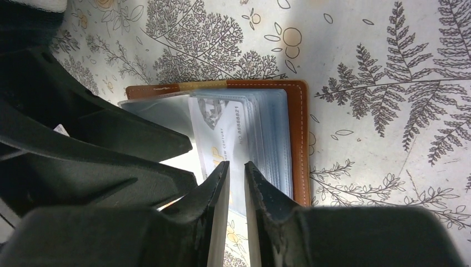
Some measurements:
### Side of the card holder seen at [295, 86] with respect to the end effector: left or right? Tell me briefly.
Relative to my fingers, the card holder seen at [295, 86] is on my right.

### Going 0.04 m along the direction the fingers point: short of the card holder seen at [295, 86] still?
no

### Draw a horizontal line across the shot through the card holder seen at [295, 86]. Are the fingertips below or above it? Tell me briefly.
The fingertips appear below the card holder seen at [295, 86] in the shot.

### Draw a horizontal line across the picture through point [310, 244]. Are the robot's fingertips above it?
Yes.

